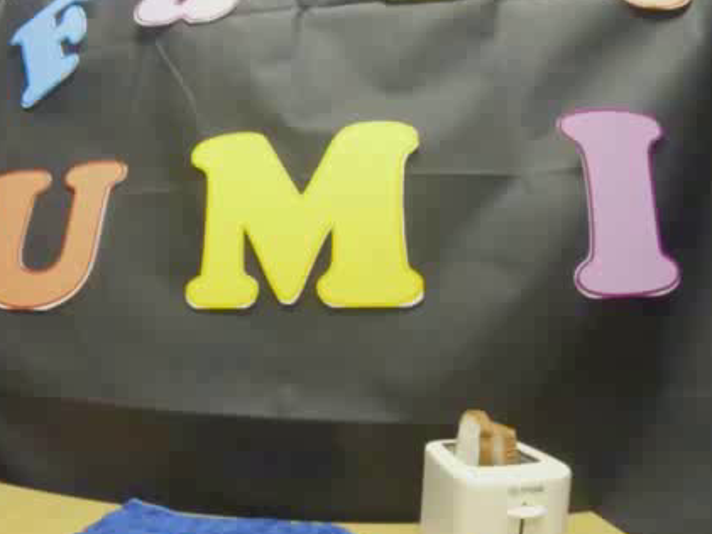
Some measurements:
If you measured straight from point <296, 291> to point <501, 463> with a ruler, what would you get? 37.7 cm.
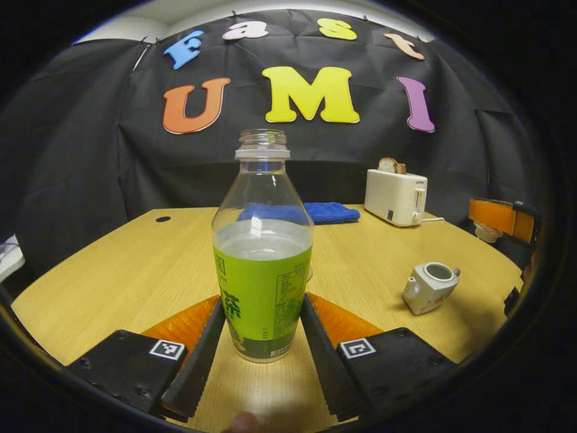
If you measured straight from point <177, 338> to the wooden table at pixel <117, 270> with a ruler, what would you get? 30.6 cm.
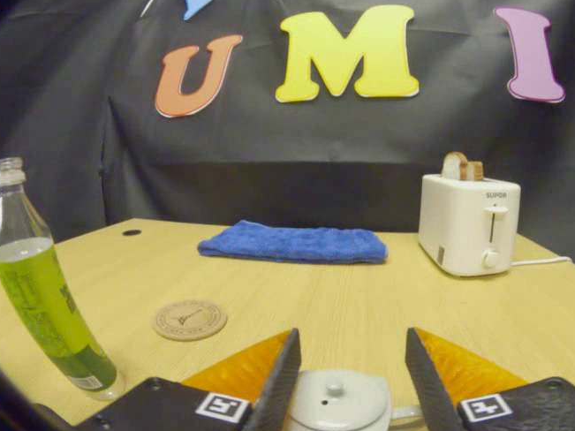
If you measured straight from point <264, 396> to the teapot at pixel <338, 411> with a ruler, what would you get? 4.7 cm.
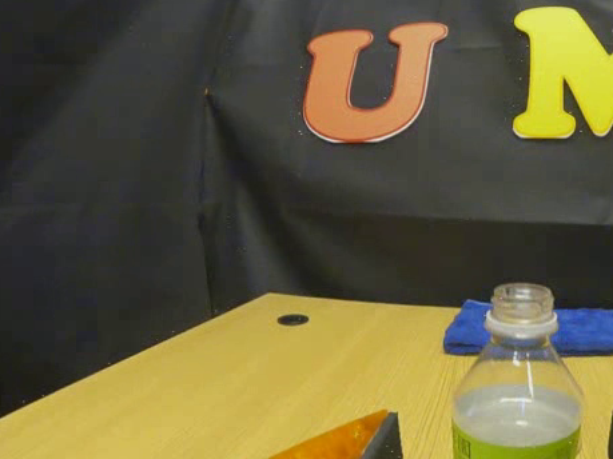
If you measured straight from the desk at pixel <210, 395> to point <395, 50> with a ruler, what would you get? 73.9 cm.
